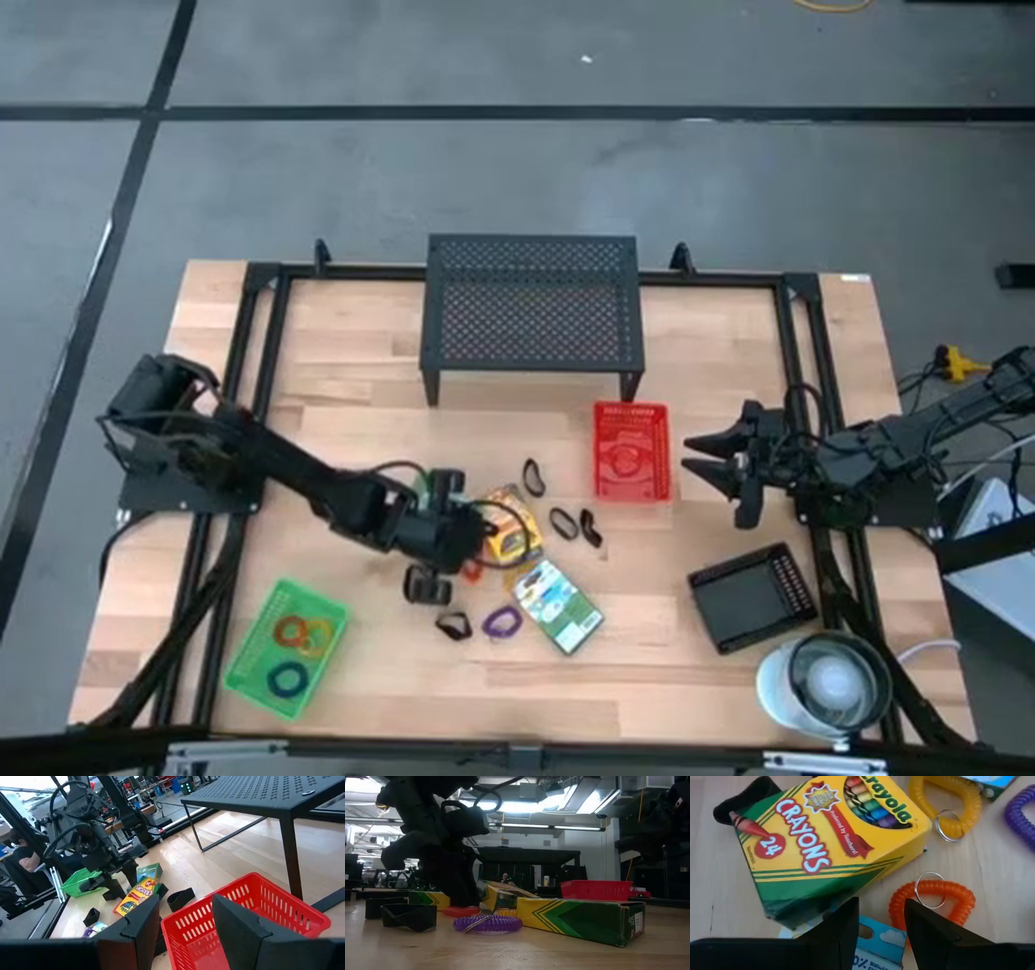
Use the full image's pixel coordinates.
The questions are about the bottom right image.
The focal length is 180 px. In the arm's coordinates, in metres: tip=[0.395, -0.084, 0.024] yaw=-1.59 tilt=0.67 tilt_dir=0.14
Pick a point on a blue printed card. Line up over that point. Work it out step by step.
Blue printed card: at (870, 948)
Where the gripper would land: (880, 905)
Error right in the image ≈ -0.007 m
Error up in the image ≈ -0.025 m
Image right, in the arm's axes = (cos(yaw), sin(yaw)) = (cos(-1.59), sin(-1.59)) = (-0.019, -1.000)
Image up, in the arm's axes = (-sin(yaw), cos(yaw)) = (1.000, -0.019)
Move = error right × image right + error up × image up = -0.007 × (-0.019, -1.000) + (-0.025) × (1.000, -0.019) = (-0.025, 0.007) m
Goal = tip + move = (0.395, -0.084) + (-0.025, 0.007) = (0.370, -0.077) m
Length of the move = √((-0.025)² + 0.007²) = 0.026 m
Lined up before moving (within 0.02 m)? 0.026 ≥ 0.02, so no
